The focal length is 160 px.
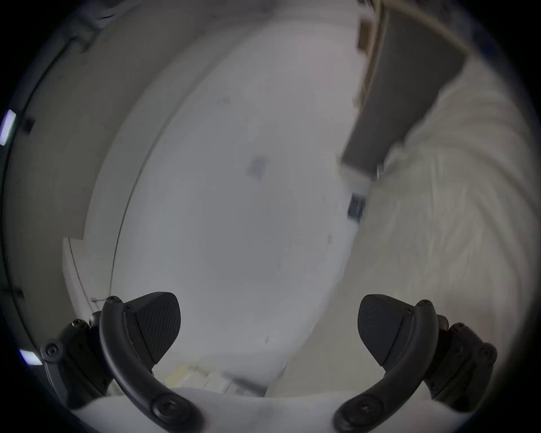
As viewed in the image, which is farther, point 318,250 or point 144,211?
point 144,211

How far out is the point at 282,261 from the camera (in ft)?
3.922

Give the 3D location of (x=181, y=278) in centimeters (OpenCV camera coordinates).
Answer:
(-84.9, 59.1, 129.6)

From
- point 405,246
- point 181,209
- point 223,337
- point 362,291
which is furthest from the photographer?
point 181,209

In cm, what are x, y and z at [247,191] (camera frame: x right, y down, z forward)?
(-20.2, -21.6, 135.7)

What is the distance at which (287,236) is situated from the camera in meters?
1.229

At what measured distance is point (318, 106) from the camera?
55.77 inches

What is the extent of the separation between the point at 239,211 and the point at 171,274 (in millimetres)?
947

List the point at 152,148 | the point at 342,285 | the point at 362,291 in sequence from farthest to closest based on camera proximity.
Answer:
1. the point at 152,148
2. the point at 342,285
3. the point at 362,291

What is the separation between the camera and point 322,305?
106.5 cm

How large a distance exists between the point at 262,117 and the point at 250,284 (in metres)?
1.618

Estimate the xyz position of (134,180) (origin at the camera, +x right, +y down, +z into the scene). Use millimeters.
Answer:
(-1944, -510, 1700)

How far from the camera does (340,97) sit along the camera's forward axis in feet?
4.596

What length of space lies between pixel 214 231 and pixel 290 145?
102.9cm

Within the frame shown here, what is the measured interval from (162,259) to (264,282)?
1088 millimetres

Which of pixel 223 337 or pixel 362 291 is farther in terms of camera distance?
pixel 223 337

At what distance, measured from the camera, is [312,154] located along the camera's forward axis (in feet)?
4.357

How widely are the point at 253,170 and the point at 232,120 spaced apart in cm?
73.3

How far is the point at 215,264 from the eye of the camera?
127.4cm

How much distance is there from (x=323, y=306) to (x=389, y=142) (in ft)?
3.845

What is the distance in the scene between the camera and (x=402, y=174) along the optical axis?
0.552 m

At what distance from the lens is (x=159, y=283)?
132.3 cm

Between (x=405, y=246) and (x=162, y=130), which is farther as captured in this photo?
(x=162, y=130)
